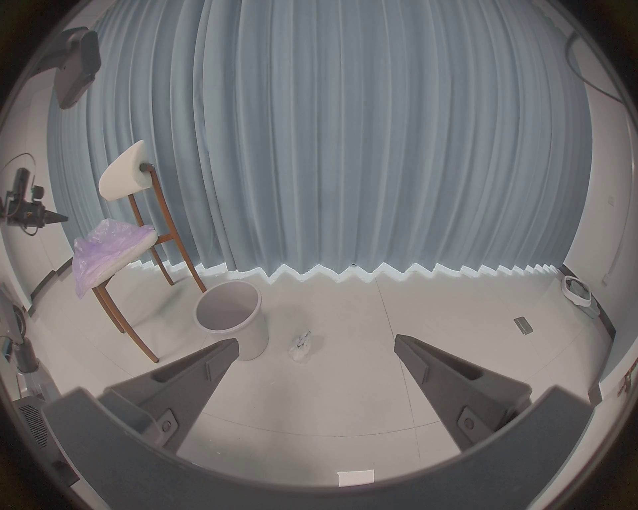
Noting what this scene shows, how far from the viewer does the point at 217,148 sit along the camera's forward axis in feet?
2.011

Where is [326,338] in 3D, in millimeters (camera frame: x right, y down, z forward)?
(34, 319, 623)

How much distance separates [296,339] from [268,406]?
0.867 feet

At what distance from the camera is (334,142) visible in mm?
608

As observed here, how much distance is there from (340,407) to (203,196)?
1.057 metres

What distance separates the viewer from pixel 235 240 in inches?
33.83

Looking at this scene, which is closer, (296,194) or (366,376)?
(366,376)

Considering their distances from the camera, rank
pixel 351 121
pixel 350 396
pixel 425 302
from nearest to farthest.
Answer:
1. pixel 350 396
2. pixel 351 121
3. pixel 425 302

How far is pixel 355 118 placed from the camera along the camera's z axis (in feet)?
1.809

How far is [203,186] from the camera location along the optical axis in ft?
2.380

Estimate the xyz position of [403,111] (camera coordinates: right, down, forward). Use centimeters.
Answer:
(34.0, -56.9, 51.4)

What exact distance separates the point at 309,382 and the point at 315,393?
0.140ft

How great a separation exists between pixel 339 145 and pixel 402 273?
721 millimetres

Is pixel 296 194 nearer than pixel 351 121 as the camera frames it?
No

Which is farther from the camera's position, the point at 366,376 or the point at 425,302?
the point at 425,302

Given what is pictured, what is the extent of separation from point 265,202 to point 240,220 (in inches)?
6.90

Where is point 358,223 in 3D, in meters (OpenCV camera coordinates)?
(0.198, -0.157, 0.821)

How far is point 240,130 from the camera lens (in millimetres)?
584

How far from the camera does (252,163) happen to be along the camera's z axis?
63.9cm

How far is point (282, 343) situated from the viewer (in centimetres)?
61.6

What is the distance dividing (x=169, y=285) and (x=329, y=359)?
1063 millimetres

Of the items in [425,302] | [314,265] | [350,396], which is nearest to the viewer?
[350,396]

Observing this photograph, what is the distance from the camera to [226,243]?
2.824 feet
